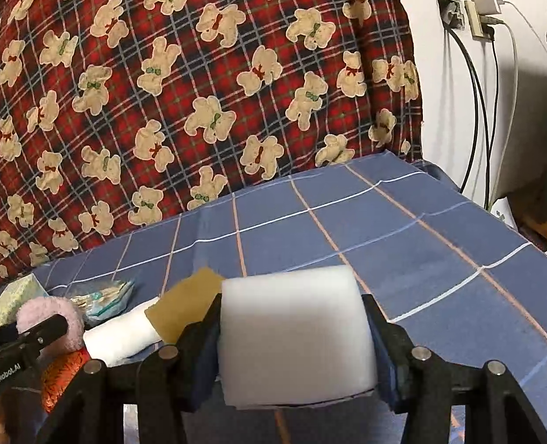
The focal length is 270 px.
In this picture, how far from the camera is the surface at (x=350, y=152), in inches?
Roughly 17 inches.
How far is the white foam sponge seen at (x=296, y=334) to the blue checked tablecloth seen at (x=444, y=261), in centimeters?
Roughly 17 centimeters.
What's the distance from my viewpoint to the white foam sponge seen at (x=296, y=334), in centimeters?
Roughly 9 centimeters.
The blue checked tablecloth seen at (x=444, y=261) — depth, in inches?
Roughly 8 inches.
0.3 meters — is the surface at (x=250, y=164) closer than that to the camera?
No.
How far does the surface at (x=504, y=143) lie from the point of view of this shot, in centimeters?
Roughly 46 centimeters.
